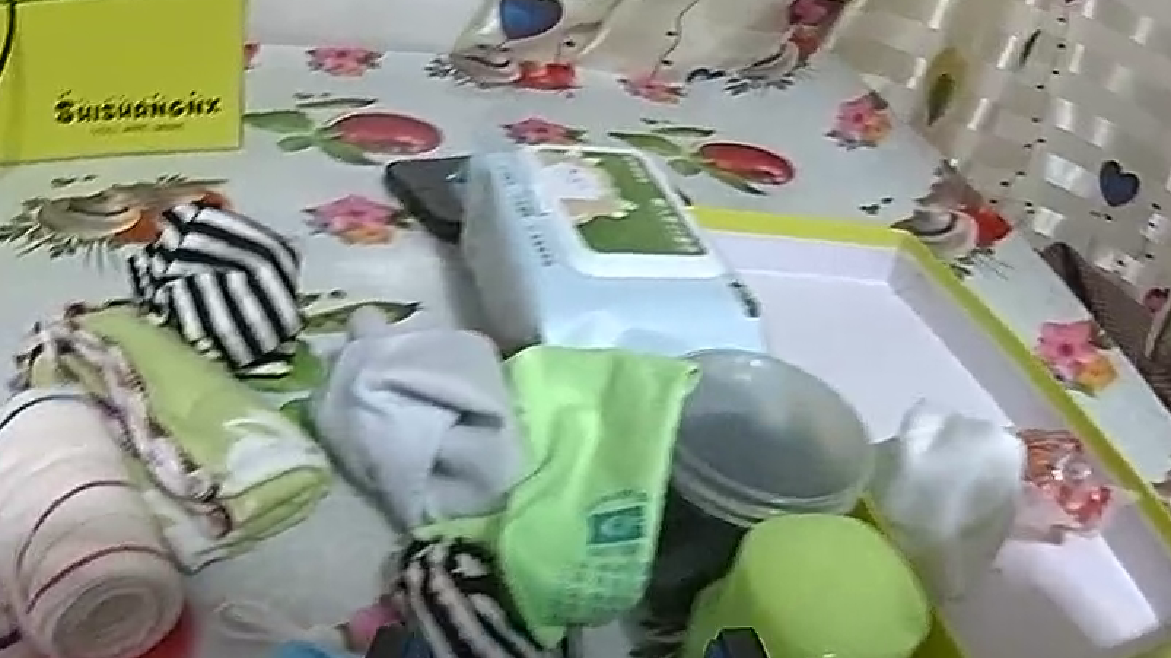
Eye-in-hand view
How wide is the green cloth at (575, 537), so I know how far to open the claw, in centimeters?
It measures about 4.0 cm.
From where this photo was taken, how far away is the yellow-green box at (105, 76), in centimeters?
41.5 cm.
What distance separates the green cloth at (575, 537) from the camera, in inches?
It's about 9.6 in away.
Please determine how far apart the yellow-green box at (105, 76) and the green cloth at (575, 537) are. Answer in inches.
Looks like 14.7 in.
